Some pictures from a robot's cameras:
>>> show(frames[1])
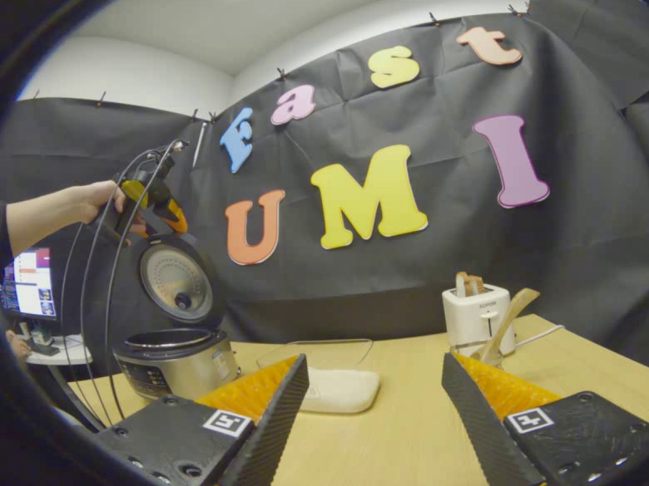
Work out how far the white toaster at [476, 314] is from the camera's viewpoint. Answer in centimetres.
Estimated at 45.3 cm.
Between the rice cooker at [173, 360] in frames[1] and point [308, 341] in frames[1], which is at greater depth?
Point [308, 341] in frames[1], by depth.
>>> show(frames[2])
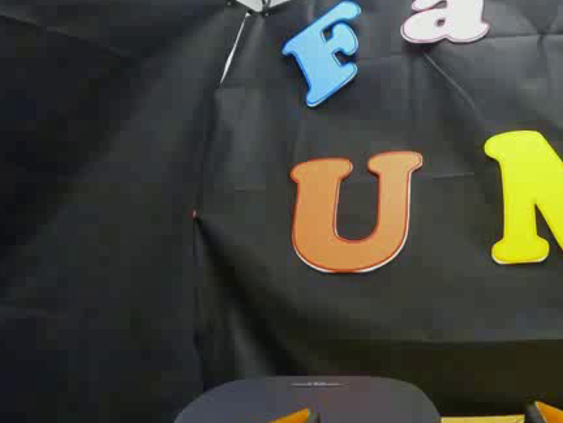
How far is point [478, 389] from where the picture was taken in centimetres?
Roughly 63.1 cm from the viewpoint.
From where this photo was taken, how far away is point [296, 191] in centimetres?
The camera is 95.0 cm from point [296, 191].
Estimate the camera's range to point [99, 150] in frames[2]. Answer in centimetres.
Around 94.6 cm.
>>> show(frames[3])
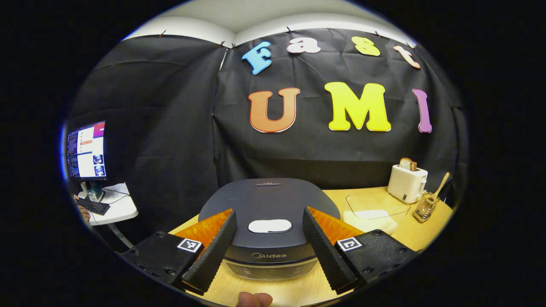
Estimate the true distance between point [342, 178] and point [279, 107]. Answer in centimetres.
I'd say 53.2 cm.
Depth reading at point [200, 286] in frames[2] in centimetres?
The camera is 100.4 cm from point [200, 286] in frames[2].
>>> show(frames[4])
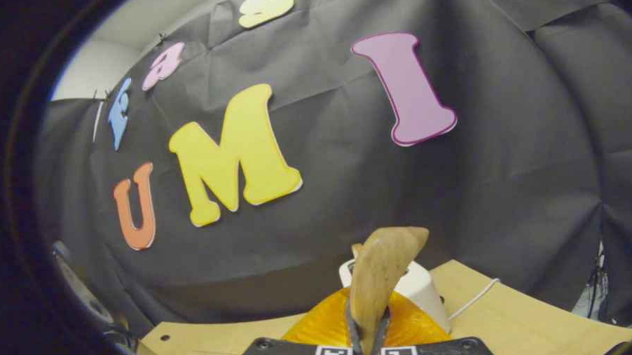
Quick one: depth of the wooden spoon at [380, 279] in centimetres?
Maybe 9.1 cm.
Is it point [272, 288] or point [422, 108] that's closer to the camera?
point [422, 108]
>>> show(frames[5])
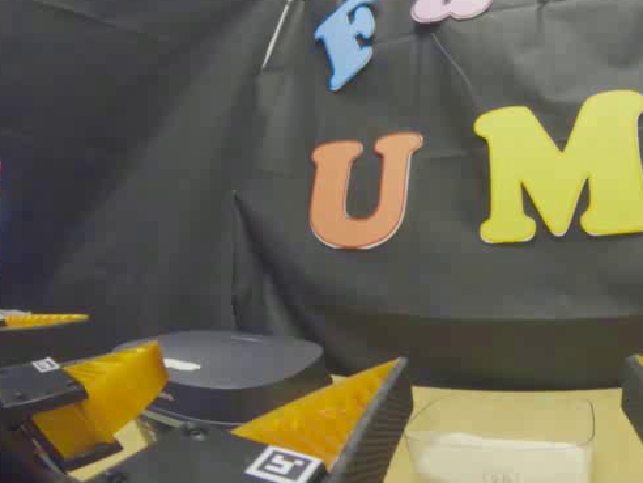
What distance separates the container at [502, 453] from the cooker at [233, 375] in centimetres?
Around 27.6 cm.
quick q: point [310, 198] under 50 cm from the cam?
nope
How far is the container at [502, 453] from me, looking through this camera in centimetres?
About 36.4 cm.
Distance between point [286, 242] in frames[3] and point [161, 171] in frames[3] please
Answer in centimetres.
~83.0 cm
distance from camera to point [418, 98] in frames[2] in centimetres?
About 84.0 cm.
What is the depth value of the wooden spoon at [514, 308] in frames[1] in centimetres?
30.1 cm.
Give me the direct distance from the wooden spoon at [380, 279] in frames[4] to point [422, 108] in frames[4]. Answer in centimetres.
~44.7 cm
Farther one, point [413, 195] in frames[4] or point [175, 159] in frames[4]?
Point [175, 159] in frames[4] is deeper.
